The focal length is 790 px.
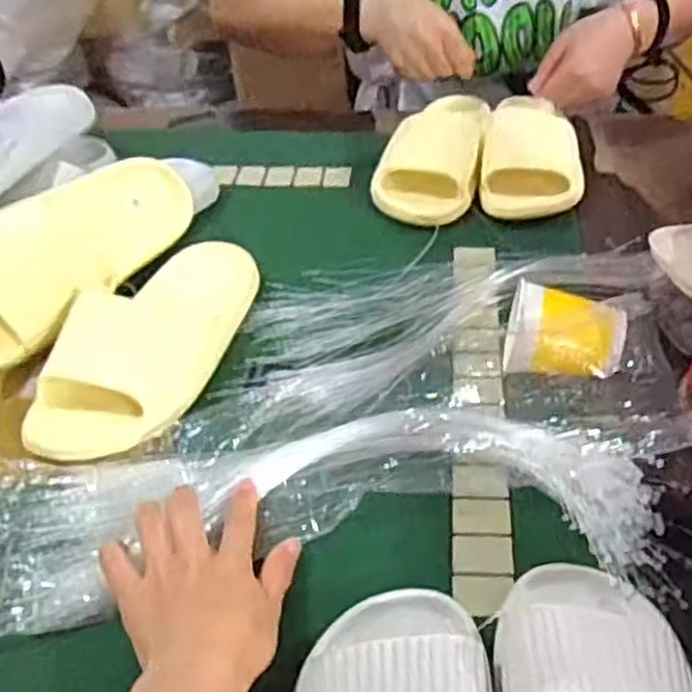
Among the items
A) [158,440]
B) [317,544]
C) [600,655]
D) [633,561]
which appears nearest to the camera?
[600,655]

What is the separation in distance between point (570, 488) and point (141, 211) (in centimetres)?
44.5

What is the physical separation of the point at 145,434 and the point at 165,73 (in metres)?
2.199

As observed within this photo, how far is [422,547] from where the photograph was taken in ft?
1.623

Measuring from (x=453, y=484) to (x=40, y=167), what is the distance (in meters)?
0.461

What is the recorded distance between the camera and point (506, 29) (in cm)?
97.3

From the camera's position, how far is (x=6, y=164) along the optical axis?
0.727 m

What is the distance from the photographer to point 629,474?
1.606ft

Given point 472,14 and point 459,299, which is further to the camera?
point 472,14

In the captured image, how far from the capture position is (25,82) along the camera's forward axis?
7.496 ft

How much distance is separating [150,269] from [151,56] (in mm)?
2029

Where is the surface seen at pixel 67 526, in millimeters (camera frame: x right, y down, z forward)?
(-177, 117, 519)

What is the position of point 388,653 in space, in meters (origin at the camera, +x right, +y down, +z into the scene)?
(0.022, 0.158, 0.393)

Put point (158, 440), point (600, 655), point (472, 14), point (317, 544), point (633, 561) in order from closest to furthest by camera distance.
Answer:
point (600, 655) < point (633, 561) < point (317, 544) < point (158, 440) < point (472, 14)

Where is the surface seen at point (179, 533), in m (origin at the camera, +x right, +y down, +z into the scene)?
(-0.098, 0.113, 0.475)

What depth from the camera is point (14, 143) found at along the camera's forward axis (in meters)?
0.741

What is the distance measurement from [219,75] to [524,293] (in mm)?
2165

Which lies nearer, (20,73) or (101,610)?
(101,610)

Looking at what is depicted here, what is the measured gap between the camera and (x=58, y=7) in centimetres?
230.9

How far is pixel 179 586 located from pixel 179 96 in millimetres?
2388

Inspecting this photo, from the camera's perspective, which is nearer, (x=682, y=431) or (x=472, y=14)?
(x=682, y=431)

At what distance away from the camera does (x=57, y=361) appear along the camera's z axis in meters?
0.597

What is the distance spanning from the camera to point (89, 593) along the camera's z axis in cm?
48.5
